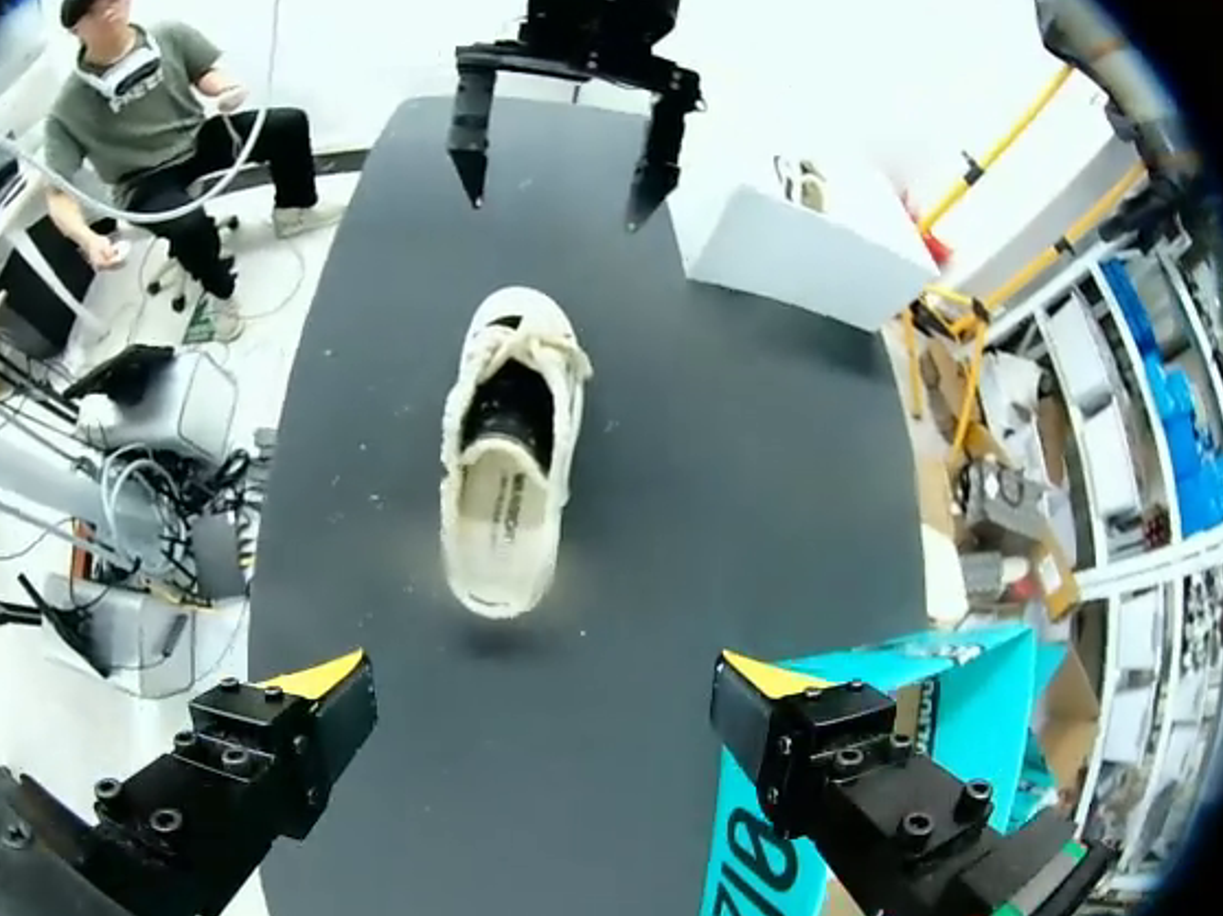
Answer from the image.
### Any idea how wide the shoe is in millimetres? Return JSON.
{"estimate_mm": 84}

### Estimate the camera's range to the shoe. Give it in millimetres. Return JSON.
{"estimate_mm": 291}

